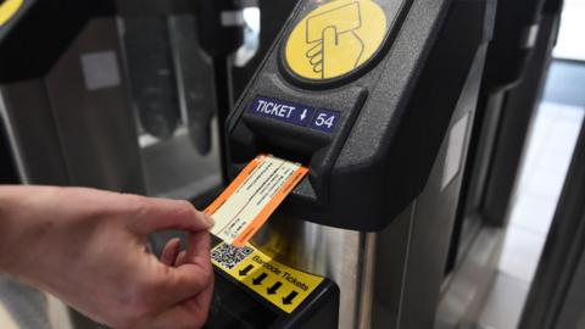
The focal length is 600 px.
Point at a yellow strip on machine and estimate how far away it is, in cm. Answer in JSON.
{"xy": [265, 275], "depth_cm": 38.9}
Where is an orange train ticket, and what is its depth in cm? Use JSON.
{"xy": [254, 198], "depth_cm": 36.1}
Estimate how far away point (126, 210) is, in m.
0.314
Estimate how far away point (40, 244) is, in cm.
31.2
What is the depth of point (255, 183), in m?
0.368
